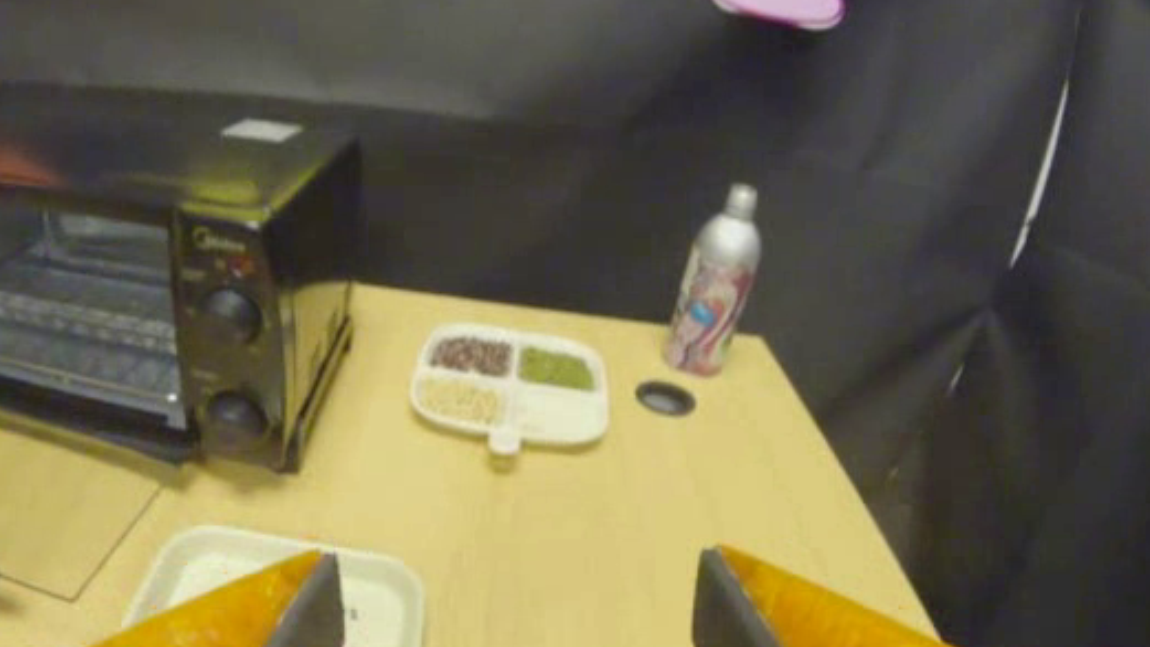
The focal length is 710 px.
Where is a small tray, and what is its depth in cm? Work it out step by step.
Location: (504, 409)
Endpoints: (412, 375), (608, 408)
Size in the image = sqrt((608 - 412)^2 + (408 - 375)^2) = 199 px
Actual size ≈ 16.3 cm
Distance = focal length * actual size / size in the image = 710 * 16.3 / 199 = 58.2 cm
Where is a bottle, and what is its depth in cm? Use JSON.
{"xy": [731, 248], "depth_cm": 60.6}
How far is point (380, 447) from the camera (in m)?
0.502
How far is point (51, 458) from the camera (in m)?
0.412
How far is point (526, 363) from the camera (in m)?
0.626
